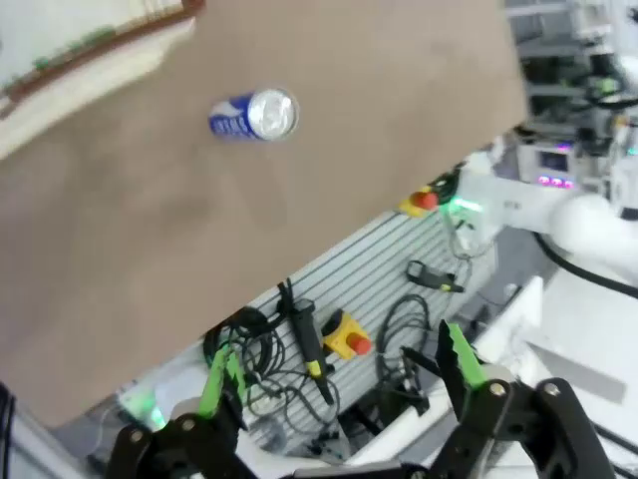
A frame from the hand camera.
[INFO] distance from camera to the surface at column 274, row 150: 18 in
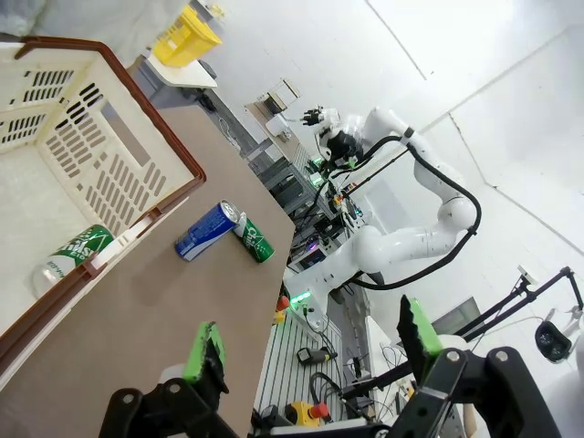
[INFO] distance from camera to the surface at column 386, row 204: 115 in
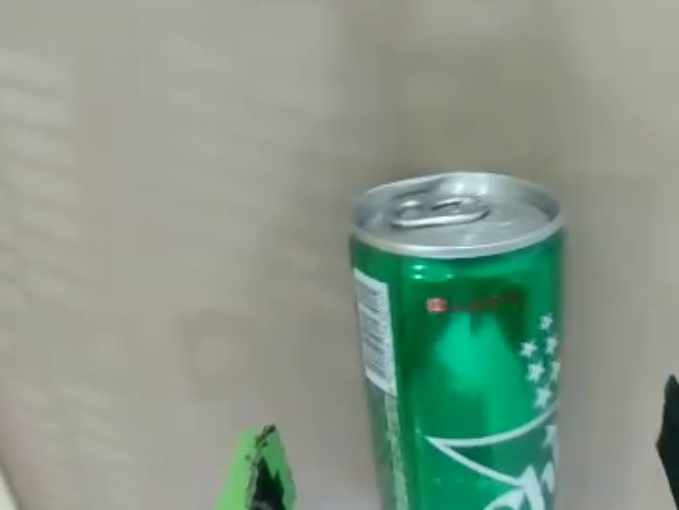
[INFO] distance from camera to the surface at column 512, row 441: 6 in
